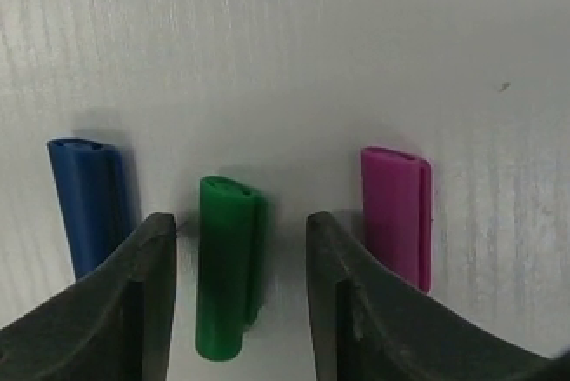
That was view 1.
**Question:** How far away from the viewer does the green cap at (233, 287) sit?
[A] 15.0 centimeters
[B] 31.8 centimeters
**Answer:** A

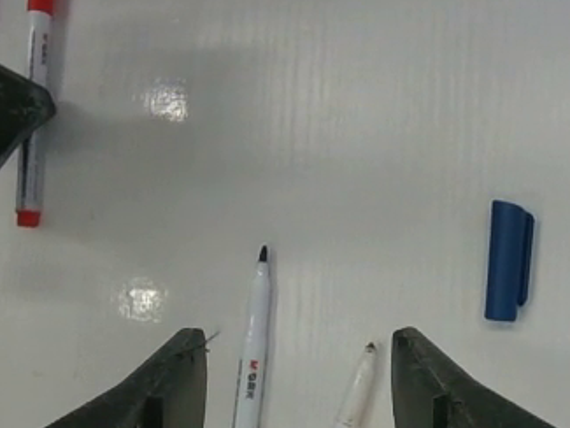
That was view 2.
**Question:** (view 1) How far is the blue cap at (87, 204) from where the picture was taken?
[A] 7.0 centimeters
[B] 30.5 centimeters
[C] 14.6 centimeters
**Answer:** C

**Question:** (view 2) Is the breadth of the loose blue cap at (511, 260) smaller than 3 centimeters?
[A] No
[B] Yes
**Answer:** B

